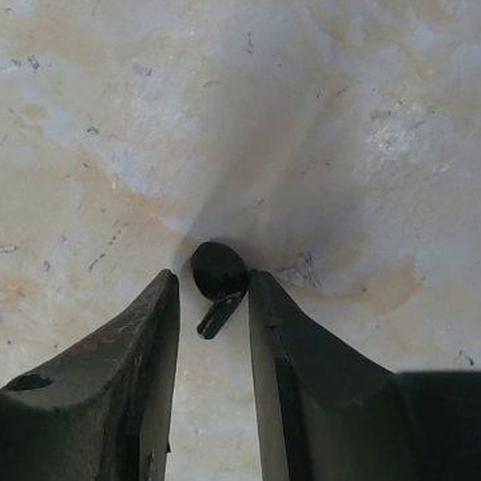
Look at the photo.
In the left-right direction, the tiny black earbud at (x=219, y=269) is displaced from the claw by 0.1 cm to the right.
